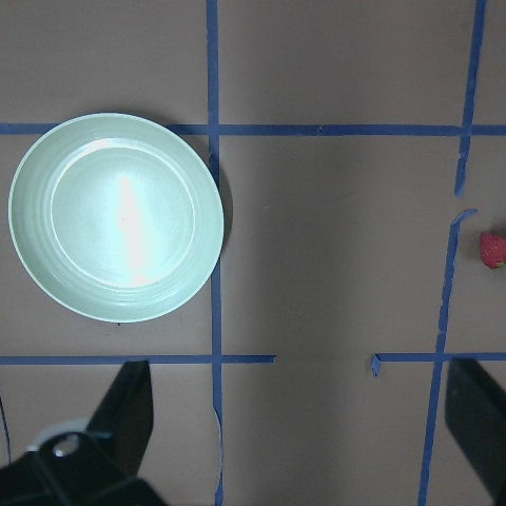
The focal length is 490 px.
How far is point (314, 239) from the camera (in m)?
0.491
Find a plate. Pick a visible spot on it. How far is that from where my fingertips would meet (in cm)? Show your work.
Where the fingertips would meet: pixel (298, 370), depth: about 15.9 cm
Plate: pixel (117, 211), depth: about 47.4 cm
Forward = object depth - fingertip depth = 47.4 - 15.9 = 31.5 cm
Right of the fingertips: about -15.1 cm
Down from the fingertips: about -7.7 cm
Total distance = sqrt(forward^2 + right^2 + down^2) = sqrt(31.5^2 + (-15.1)^2 + (-7.7)^2) = 35.8 cm
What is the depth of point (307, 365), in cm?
52.9
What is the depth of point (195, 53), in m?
0.443
